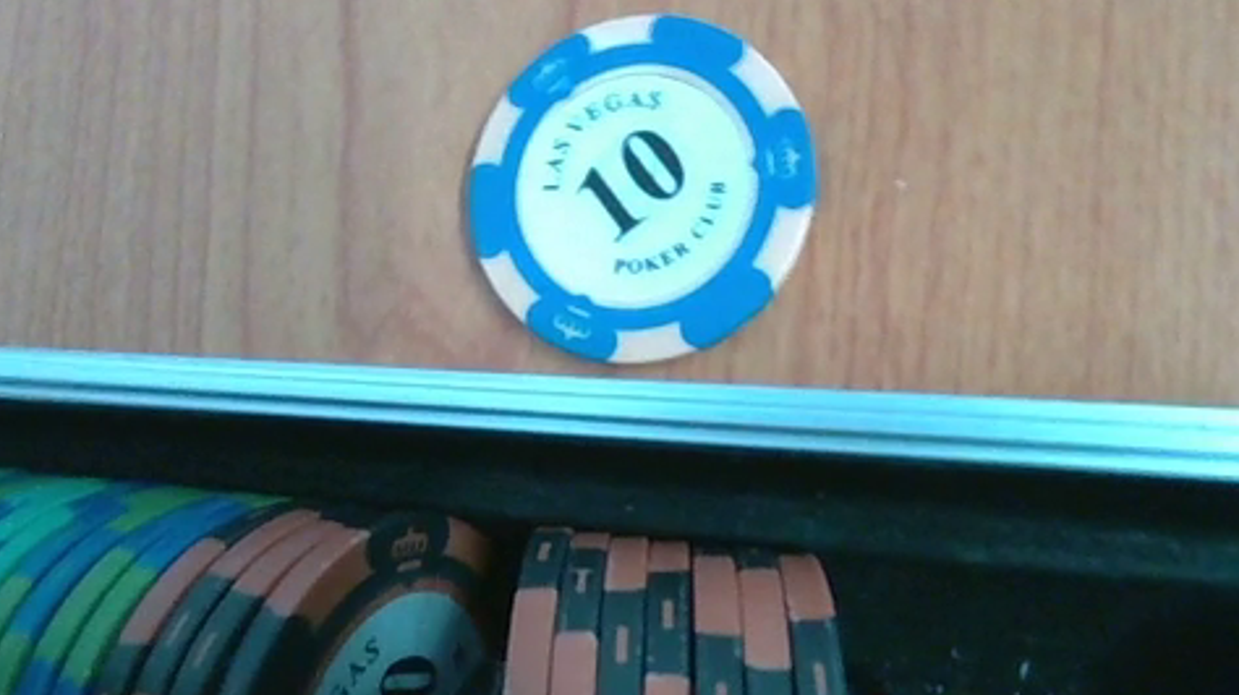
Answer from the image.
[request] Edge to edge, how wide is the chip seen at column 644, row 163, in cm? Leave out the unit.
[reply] 4.0
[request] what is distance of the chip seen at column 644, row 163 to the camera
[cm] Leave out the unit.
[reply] 11.5
